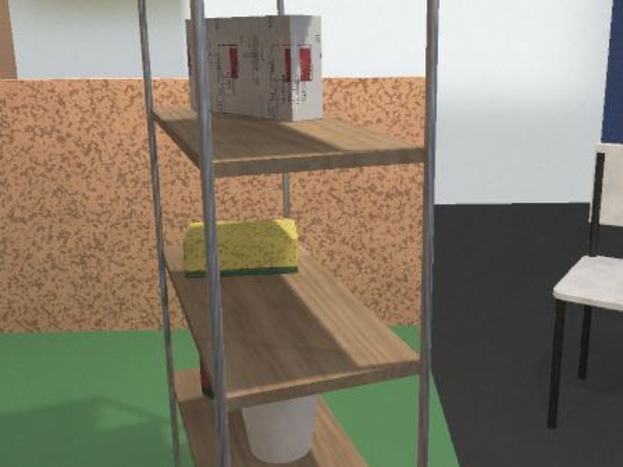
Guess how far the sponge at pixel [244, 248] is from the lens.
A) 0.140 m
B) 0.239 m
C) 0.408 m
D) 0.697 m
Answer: D
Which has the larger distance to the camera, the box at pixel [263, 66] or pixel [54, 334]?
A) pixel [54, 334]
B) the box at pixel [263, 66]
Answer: A
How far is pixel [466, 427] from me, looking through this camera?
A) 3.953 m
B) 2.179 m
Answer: B
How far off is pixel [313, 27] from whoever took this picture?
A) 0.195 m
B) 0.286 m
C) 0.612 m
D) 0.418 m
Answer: C
